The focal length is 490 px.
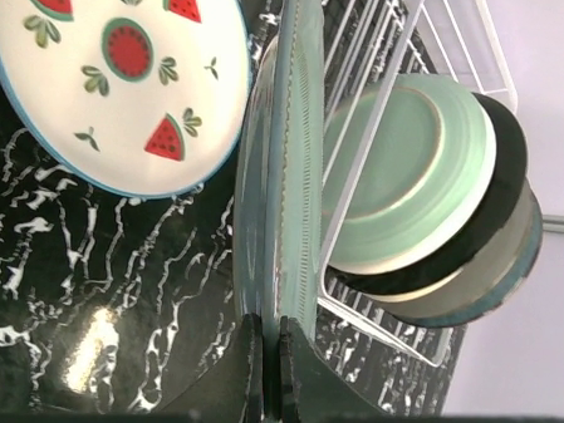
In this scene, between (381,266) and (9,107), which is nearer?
(9,107)

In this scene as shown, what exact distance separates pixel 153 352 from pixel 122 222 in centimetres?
11.8

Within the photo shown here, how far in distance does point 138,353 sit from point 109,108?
0.652 ft

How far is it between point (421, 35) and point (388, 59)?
3.35 inches

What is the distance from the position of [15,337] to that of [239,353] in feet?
0.94

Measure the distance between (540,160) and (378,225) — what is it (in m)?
0.61

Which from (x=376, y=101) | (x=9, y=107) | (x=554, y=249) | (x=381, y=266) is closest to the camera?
(x=9, y=107)

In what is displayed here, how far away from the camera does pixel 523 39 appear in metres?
0.65

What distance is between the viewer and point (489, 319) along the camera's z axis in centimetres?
99.7

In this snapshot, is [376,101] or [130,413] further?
[376,101]

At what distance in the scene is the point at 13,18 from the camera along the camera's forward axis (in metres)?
0.28

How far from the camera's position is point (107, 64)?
338mm

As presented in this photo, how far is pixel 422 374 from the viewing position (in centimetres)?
85.3

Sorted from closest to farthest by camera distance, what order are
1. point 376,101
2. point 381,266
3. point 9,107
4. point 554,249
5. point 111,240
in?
point 9,107, point 111,240, point 381,266, point 376,101, point 554,249

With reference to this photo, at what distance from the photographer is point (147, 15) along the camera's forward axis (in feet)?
1.18

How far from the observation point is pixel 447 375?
95.1 cm

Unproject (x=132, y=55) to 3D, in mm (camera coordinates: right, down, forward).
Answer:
(-105, -109, 353)

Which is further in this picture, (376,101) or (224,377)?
(376,101)

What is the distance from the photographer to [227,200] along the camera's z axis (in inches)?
18.28

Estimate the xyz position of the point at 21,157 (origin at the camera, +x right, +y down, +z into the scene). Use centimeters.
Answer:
(-17.0, -3.5, 32.3)

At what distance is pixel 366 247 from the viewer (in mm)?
407

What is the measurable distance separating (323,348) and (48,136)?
0.26m

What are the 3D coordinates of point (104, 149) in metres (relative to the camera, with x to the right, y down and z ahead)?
(-0.121, -0.042, 0.337)
